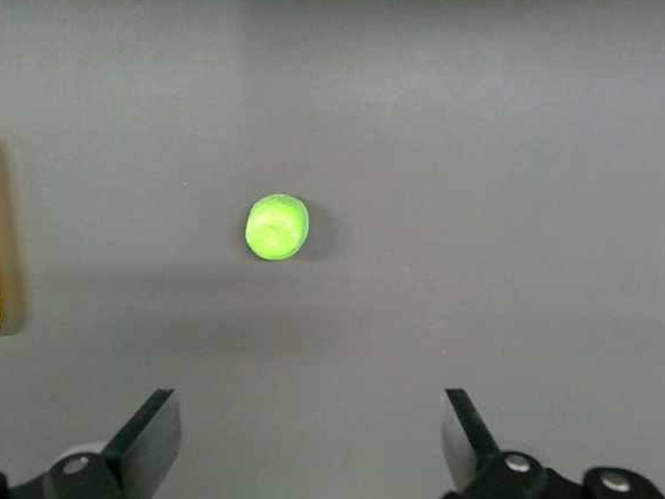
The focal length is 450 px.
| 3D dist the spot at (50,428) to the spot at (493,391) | 604 mm |
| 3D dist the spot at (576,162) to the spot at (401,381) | 345 mm |
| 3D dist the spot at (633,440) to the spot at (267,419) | 497 mm |
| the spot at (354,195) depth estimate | 537 mm |
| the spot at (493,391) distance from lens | 591 mm |
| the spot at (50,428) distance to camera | 611 mm |
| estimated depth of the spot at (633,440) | 604 mm |
